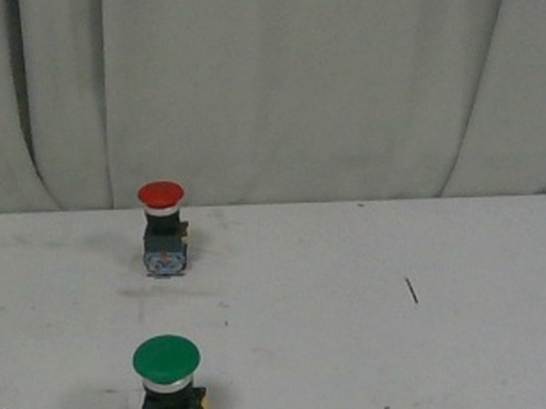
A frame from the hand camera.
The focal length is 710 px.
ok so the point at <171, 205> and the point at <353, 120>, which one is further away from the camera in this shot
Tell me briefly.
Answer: It would be the point at <353, 120>.
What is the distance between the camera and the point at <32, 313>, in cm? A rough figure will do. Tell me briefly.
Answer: I'd estimate 56 cm.
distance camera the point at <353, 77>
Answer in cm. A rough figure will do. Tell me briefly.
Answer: The depth is 66 cm.
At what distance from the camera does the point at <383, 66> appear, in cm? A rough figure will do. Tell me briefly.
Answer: Depth: 65 cm.
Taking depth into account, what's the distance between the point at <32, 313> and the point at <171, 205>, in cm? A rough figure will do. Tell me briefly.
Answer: Around 14 cm, point to point.
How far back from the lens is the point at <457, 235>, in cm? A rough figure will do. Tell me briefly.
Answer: I'd estimate 68 cm.
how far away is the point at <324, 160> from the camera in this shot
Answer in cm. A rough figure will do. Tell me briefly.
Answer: Around 70 cm.
